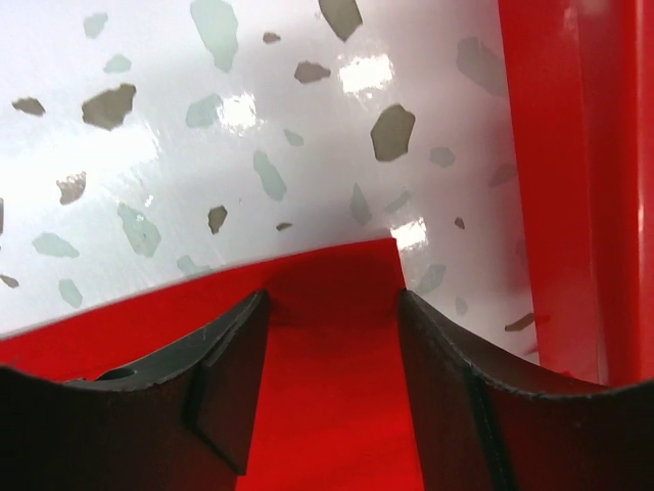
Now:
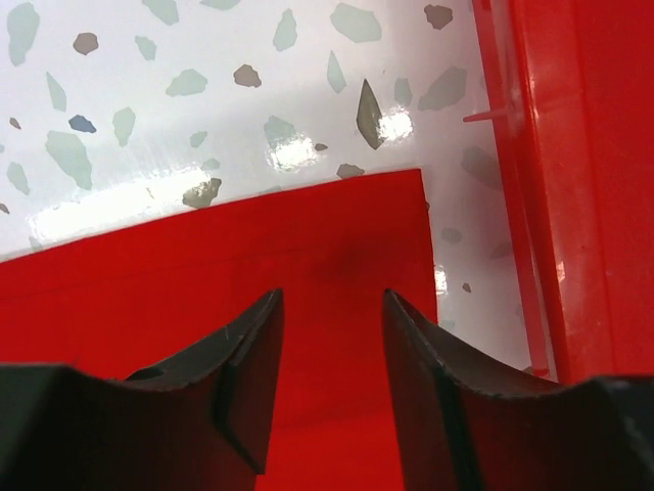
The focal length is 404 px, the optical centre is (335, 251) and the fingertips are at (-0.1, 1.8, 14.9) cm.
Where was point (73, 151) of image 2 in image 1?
out of view
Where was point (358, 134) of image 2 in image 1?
[320, 17]
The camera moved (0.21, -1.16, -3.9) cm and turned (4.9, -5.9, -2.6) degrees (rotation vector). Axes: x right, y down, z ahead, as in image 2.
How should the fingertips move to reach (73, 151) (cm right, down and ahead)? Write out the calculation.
In image 1: out of view, so can't triangulate
Depth: about 17.1 cm
Right of the camera: about -11.3 cm
Down from the camera: about -4.3 cm
From the fingertips = (right, down, depth) - fingertips = (-11.3, -4.3, 17.1) - (-0.1, 1.8, 14.9) = (-11.2, -6.1, 2.2) cm
Would closing now pinch that exact spot? no
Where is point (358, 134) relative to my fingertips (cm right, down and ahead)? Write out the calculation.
In image 1: (320, 17)
Lens distortion: small
Without the rotation = (320, 17) rotated by (-4.9, 5.9, 2.6) degrees = (371, 61)
Parallax in y = 61 - 134 = -73 px
Pixels from centre = 61 - 251 = -190 px
Depth = (focal length * move down - pixels from centre * move ahead) / parallax = (404 * (-1.16) - (-190) * (-3.9)) / (-73) = (-468.64 - 741) / (-73) = -1209.64 / (-73) = 16.6 cm
Right of the camera = (x - centre x) * depth / focal length = (358 - 335) * 16.6 / 404 = 0.9 cm
Down from the camera = (y - centre y) * depth / focal length = (134 - 251) * 16.6 / 404 = -4.8 cm
From the fingertips = (right, down, depth) - fingertips = (0.9, -4.8, 16.6) - (-0.1, 1.8, 14.9) = (1.0, -6.6, 1.7) cm
Would closing now pinch that exact spot? no
